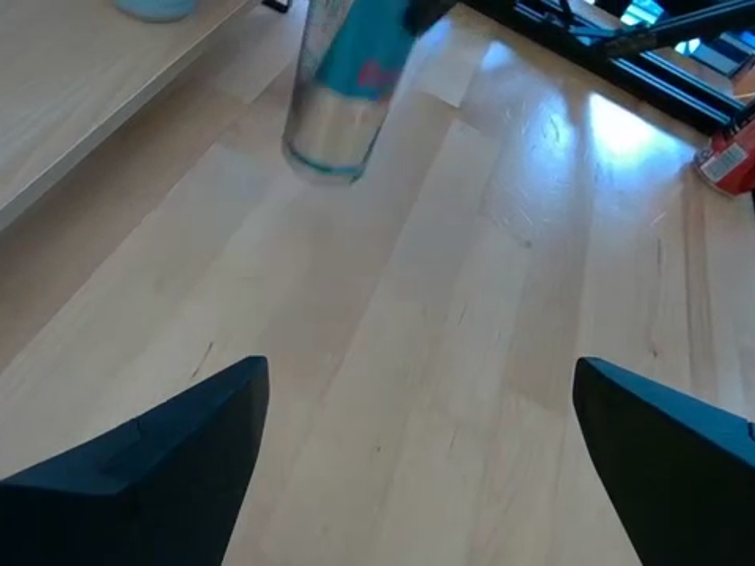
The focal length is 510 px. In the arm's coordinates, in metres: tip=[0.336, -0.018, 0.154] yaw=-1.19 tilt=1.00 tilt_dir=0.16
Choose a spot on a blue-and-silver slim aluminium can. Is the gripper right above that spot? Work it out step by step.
Blue-and-silver slim aluminium can: at (359, 38)
Going straight down, the gripper lands at: (281, 520)
Offset right in the picture ≈ -0.008 m (as if seen from straight overhead; perspective puts the point's pixel right of the landing spot)
Offset up in the picture ≈ 0.176 m
Picture right, in the arm's axes = (cos(yaw), sin(yaw)) = (cos(-1.19), sin(-1.19)) = (0.372, -0.928)
Picture up, in the arm's axes = (-sin(yaw), cos(yaw)) = (0.928, 0.372)
Move = offset right × picture right + offset up × picture up = -0.008 × (0.372, -0.928) + 0.176 × (0.928, 0.372) = (0.160, 0.073) m
Target = tip + move = (0.336, -0.018) + (0.160, 0.073) = (0.496, 0.055) m
Length of the move = √(0.160² + 0.073²) = 0.176 m
Lined up (within 0.02 m)? 0.176 ≥ 0.02, so no
